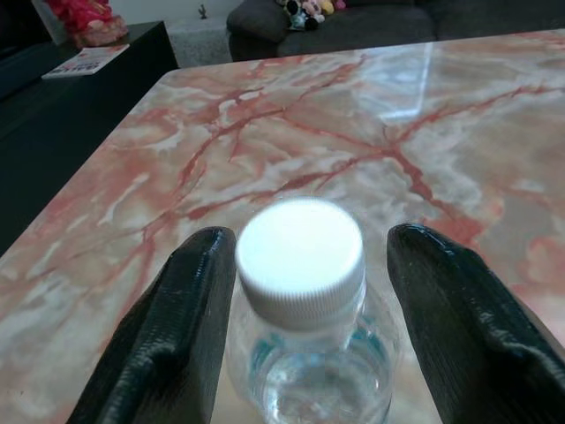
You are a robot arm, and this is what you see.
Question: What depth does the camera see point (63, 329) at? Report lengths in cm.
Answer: ~24.1 cm

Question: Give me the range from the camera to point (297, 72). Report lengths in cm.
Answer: ~52.4 cm

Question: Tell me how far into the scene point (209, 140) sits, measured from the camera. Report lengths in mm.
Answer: ~409 mm

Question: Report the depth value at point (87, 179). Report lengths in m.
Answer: ~0.385 m

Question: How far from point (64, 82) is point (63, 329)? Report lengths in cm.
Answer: ~117.7 cm

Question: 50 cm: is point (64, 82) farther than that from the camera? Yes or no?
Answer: yes

